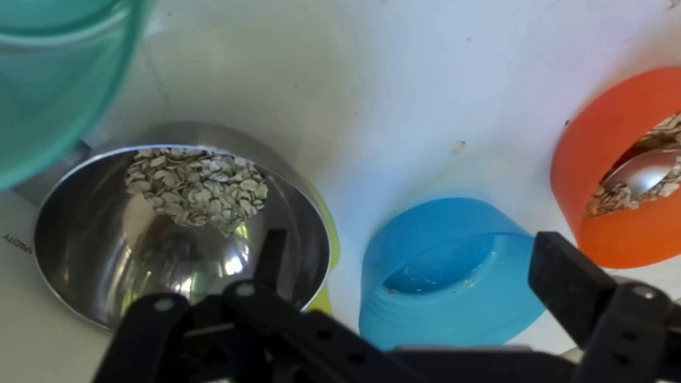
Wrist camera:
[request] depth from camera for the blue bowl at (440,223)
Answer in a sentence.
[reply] The blue bowl at (440,223) sits about 249 mm away.
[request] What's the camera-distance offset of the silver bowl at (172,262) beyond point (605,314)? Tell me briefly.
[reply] Just about 151 mm.
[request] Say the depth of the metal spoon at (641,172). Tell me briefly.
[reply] Depth: 280 mm.
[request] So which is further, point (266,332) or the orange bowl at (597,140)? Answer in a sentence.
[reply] That's the orange bowl at (597,140).
